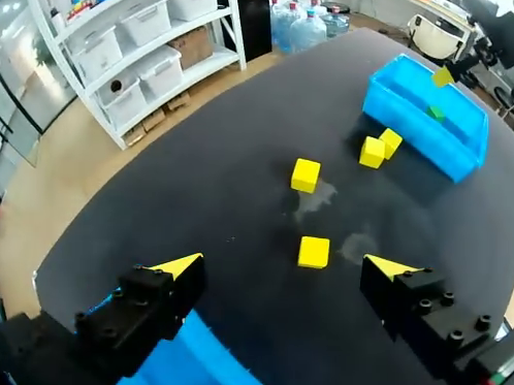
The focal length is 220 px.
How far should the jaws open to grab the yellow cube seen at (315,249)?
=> 3.2 centimetres
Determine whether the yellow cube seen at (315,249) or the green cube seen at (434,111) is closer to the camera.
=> the yellow cube
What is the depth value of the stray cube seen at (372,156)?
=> 28.5 centimetres
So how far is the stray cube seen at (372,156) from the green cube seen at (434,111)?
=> 18.2 centimetres
